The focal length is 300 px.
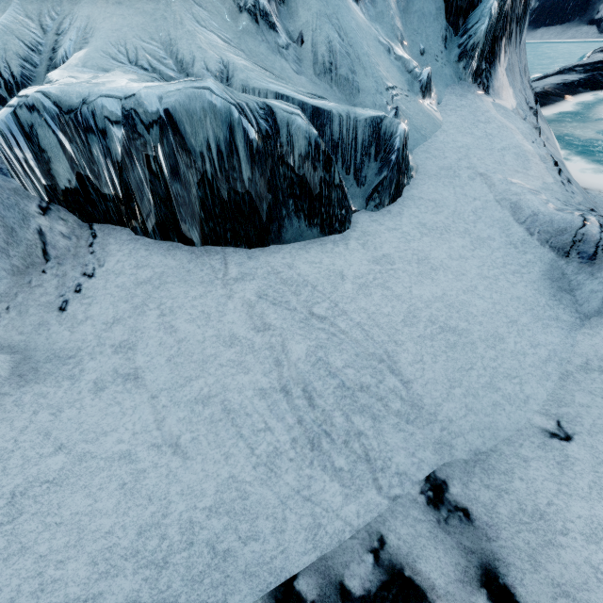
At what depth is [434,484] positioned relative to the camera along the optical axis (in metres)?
2.45

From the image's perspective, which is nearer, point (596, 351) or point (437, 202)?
point (596, 351)

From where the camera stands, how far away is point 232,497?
2.21 meters

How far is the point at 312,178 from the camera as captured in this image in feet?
10.7

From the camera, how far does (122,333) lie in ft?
8.98

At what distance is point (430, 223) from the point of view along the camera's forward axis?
14.0 ft

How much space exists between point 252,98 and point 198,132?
61 cm

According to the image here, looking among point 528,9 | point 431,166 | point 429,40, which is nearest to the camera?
point 431,166

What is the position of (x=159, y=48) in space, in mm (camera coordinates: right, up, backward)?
(-1720, 3069, -3658)

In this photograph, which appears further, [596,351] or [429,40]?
[429,40]

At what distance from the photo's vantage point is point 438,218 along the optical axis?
438 centimetres

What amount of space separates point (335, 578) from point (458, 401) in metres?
1.77

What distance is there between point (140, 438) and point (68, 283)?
5.46 ft

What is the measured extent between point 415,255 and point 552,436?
2.27 meters

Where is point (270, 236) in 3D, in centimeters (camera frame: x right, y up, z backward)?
(-35, 73, -342)

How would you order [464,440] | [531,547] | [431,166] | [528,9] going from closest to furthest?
[531,547]
[464,440]
[431,166]
[528,9]

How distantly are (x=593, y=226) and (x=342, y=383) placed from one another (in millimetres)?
4206

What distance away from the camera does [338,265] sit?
3.54 meters

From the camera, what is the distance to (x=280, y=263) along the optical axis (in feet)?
11.1

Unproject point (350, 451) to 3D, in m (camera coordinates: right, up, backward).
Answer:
(0.41, -1.26, -2.52)

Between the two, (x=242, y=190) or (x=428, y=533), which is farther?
(x=242, y=190)

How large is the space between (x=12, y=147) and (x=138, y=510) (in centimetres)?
313

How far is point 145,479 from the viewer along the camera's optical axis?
2184 millimetres
